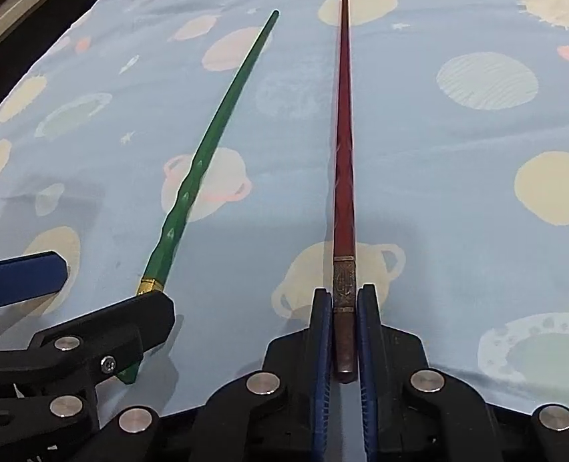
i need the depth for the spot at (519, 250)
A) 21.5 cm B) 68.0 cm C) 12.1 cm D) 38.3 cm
C
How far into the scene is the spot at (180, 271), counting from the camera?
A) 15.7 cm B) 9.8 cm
A
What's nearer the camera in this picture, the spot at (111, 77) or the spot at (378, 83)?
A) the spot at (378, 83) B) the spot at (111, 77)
A
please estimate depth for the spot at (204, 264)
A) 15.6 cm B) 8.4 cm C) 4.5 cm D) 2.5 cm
A
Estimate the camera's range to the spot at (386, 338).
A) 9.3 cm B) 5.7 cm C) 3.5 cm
A
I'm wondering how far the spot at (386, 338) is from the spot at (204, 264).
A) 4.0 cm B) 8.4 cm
B
